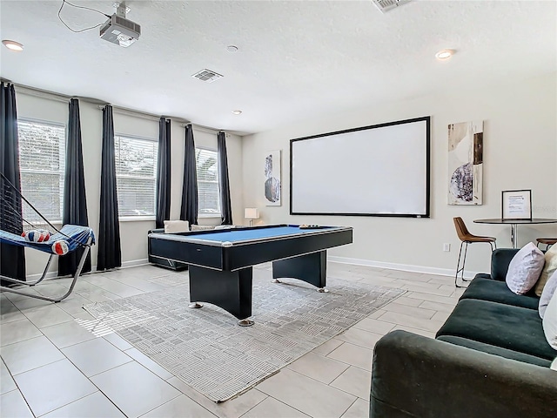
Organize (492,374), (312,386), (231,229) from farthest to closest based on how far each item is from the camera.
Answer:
1. (231,229)
2. (312,386)
3. (492,374)

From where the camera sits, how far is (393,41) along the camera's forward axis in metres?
3.17

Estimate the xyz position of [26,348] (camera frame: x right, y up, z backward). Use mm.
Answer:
(-1921, -1065, -2408)

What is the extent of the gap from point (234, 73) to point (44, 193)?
132 inches

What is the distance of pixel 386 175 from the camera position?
5293 mm

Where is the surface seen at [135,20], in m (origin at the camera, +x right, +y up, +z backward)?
(-1.27, 1.68, -2.81)

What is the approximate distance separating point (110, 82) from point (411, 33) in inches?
146

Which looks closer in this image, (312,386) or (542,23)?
(312,386)

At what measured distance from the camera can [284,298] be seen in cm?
365

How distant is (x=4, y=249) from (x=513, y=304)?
5564 millimetres

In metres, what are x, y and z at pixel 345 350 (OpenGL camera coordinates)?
(0.50, -1.07, -2.38)

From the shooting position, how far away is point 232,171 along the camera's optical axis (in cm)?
743

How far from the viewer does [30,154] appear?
4578 mm

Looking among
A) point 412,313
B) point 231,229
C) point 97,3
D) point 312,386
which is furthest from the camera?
point 231,229

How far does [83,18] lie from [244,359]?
124 inches

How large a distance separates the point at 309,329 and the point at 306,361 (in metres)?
0.55

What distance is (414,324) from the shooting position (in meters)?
2.85

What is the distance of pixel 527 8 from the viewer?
8.61 ft

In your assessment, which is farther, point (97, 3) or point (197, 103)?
point (197, 103)

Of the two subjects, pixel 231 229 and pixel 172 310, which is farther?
pixel 231 229

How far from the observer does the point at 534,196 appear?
4.12m

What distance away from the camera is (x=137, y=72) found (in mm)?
3912

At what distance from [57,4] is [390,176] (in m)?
4.68
